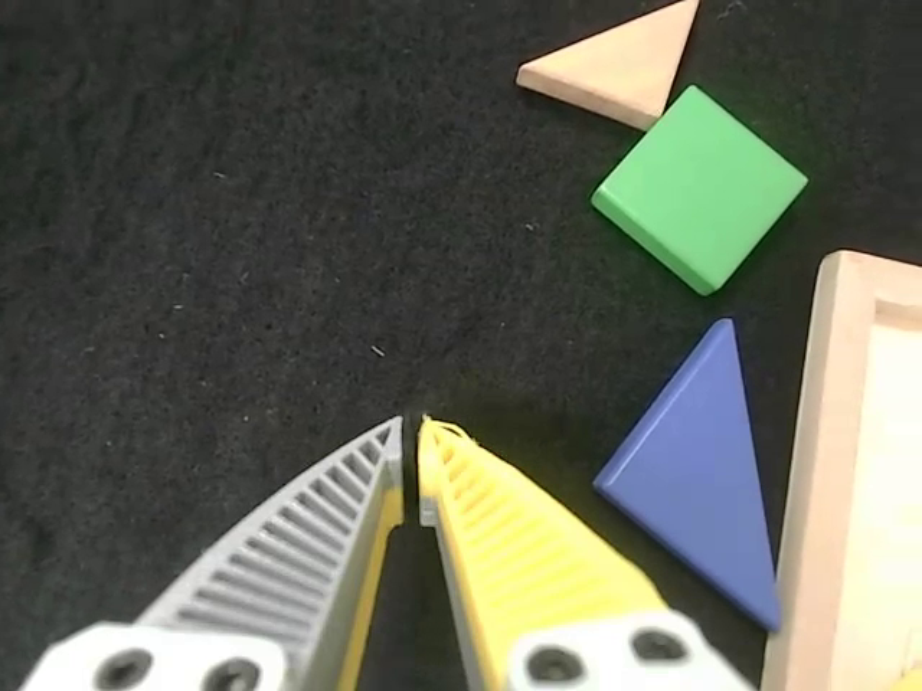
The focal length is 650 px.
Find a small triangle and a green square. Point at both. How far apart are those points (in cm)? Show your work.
Small triangle: at (683, 475), depth: about 13.5 cm
Green square: at (702, 187), depth: about 14.5 cm
Offset across the image: about 6.2 cm
Depth offset = 14.5 - 13.5 = 1.0 cm
Straight-line distance = sqrt(offset across the image^2 + depth offset^2) = sqrt(6.2^2 + 1.0^2) = 6.3 cm
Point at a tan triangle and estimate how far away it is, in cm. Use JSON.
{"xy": [620, 71], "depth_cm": 15.0}
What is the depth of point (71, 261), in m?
0.14
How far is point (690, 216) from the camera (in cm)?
14.4
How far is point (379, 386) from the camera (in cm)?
14.2
